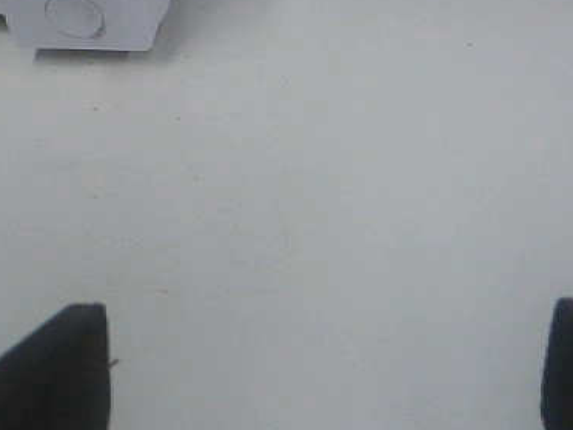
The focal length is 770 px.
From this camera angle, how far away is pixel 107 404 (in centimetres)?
12.1

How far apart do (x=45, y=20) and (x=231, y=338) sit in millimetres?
254

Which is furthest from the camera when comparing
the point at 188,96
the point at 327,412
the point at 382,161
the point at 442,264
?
the point at 188,96

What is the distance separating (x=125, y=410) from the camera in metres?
0.381

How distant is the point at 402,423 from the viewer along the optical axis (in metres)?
0.368

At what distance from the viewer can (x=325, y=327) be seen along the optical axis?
0.401 metres

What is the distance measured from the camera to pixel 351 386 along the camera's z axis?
38.1 centimetres

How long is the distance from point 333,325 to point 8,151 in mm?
237

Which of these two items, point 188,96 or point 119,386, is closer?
point 119,386

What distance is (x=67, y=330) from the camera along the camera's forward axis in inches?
4.21

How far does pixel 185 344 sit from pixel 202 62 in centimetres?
22.1

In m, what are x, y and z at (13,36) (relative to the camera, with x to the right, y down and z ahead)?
(-0.182, -0.120, 0.521)

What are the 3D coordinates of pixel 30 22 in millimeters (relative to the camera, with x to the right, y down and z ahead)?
(-168, -127, 510)

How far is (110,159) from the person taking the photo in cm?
48.3

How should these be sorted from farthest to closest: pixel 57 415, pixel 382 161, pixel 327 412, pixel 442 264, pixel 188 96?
pixel 188 96, pixel 382 161, pixel 442 264, pixel 327 412, pixel 57 415

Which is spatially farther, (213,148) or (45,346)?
(213,148)

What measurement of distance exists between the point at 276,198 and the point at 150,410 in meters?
0.141

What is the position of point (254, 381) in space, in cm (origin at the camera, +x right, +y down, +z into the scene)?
(-1.5, 8.1, 38.5)

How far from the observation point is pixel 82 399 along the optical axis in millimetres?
109

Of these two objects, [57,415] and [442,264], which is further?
[442,264]

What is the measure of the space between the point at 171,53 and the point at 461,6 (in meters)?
0.220

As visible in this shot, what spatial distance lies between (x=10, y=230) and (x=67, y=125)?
0.085m

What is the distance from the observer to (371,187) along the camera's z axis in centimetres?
46.0
